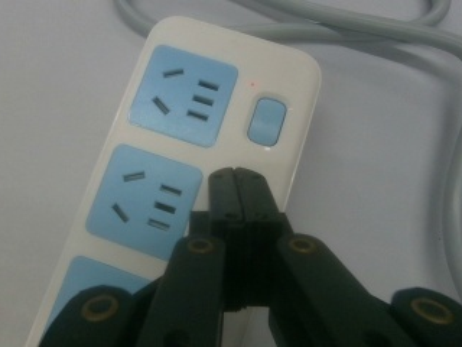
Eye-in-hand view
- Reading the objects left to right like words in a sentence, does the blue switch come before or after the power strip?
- after
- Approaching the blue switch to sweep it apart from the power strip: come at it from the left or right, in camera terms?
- left
